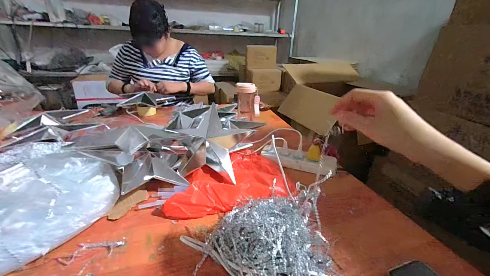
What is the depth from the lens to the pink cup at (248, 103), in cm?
97.0
